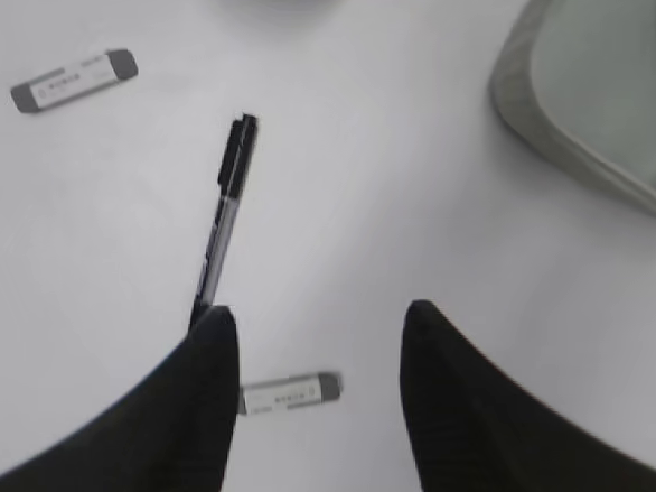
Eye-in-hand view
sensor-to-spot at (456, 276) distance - 33 cm.
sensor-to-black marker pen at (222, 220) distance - 31 cm.
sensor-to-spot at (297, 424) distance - 34 cm.
